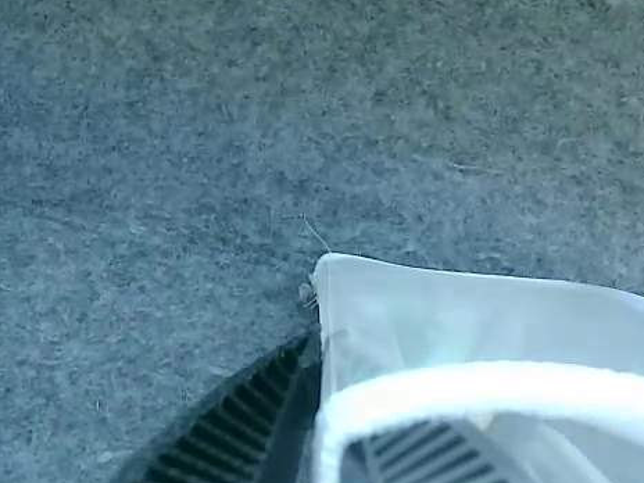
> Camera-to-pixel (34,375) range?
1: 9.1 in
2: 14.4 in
1: 9.1 in
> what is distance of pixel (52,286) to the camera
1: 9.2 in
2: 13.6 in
1: 9.2 in
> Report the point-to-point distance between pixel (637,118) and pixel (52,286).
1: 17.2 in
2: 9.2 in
2: 9.2 in
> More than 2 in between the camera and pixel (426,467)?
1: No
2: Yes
2: Yes
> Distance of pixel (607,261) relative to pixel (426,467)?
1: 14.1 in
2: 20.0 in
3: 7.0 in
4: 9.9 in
3: 7.0 in
